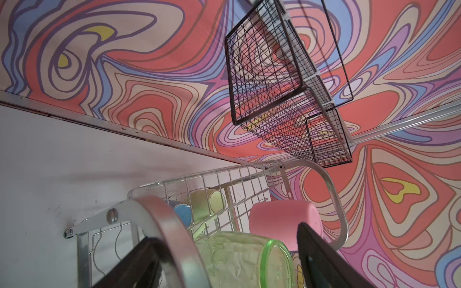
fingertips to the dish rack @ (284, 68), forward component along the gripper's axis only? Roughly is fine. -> 14 in
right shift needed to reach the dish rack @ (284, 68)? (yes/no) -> Yes
